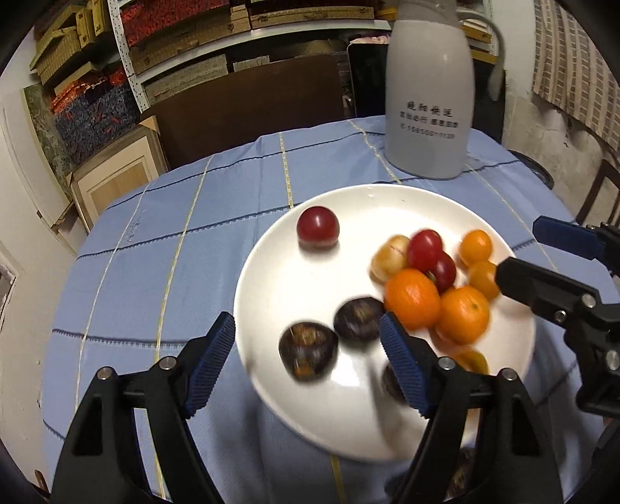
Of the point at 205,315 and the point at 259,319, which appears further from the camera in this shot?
the point at 205,315

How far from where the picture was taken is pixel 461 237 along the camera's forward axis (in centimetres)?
21.2

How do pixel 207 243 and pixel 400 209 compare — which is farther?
pixel 207 243

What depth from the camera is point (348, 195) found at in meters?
0.252

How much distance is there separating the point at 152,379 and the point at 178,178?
18.19 inches

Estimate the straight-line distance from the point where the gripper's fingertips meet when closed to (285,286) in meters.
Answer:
0.081

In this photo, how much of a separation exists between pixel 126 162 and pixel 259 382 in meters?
1.161

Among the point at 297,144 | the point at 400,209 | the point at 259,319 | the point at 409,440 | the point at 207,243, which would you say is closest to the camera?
the point at 409,440

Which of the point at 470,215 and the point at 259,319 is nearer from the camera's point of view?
the point at 259,319

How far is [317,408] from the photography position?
0.136 meters

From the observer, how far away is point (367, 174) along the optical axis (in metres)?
0.330

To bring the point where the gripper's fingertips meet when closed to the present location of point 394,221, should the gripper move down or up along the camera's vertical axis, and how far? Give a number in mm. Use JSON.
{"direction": "up", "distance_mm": 71}

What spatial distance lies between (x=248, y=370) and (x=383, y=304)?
0.107 metres

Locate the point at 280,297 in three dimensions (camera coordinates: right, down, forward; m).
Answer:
(-0.023, 0.037, 0.202)

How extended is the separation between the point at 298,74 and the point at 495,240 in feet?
3.201

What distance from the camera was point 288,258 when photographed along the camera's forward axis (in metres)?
0.223

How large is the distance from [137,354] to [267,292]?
0.166 meters

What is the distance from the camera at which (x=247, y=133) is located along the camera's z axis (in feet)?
3.035

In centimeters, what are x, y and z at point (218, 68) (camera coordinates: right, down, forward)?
(-37.7, -79.3, 73.4)

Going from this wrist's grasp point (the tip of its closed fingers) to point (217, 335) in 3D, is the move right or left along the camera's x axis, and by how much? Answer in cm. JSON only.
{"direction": "left", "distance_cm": 3.8}

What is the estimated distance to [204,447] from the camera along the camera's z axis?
0.132 m

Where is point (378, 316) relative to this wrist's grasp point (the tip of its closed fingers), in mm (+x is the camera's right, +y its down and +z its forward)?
(51, 9, 29)

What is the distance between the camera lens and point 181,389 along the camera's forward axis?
63mm

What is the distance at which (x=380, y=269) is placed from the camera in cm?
18.2

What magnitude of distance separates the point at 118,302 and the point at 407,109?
0.461 m

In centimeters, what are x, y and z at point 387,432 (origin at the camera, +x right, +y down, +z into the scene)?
(5.3, 11.6, 11.8)

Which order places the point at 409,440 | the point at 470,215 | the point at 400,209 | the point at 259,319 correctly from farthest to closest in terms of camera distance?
the point at 400,209 → the point at 470,215 → the point at 259,319 → the point at 409,440
